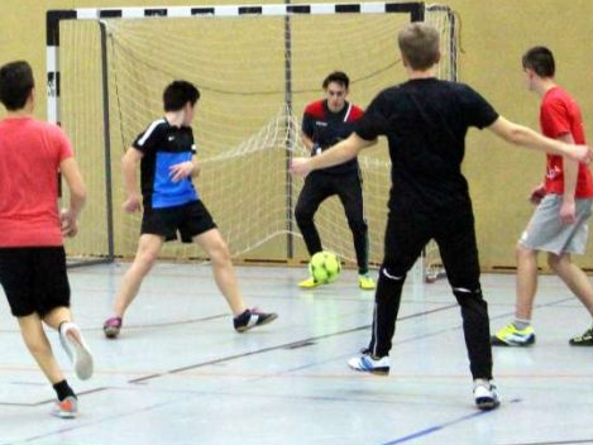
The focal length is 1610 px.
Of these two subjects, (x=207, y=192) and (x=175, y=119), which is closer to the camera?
(x=175, y=119)

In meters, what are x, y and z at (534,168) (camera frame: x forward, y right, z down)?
(17.36, 2.56, -0.58)

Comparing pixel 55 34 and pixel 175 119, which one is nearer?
pixel 175 119

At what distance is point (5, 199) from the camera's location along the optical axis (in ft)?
29.0

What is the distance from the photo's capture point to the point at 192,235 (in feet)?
40.7

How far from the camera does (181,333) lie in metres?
12.5

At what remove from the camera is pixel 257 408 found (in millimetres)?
9114

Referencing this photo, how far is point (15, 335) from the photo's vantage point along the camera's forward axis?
488 inches

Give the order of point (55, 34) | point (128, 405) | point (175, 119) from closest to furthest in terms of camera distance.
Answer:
point (128, 405)
point (175, 119)
point (55, 34)

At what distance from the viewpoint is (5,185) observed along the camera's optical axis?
8.82 m

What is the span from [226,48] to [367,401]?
385 inches

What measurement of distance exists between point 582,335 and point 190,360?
9.64ft

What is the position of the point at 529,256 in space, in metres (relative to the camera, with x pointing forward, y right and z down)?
(11.42, 1.65, 0.24)

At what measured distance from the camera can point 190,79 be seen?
737 inches

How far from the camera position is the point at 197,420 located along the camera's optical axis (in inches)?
346

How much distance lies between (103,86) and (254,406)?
1015cm

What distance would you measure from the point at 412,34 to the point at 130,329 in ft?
15.4

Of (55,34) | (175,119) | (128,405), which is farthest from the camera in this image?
(55,34)

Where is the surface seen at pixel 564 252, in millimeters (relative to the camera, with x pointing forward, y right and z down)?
(11438, 1899, 210)

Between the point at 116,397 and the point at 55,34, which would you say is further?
the point at 55,34

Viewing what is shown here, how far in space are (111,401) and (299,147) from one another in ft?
29.3

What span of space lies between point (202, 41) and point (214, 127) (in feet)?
3.32

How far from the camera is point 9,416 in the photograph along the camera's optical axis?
897cm
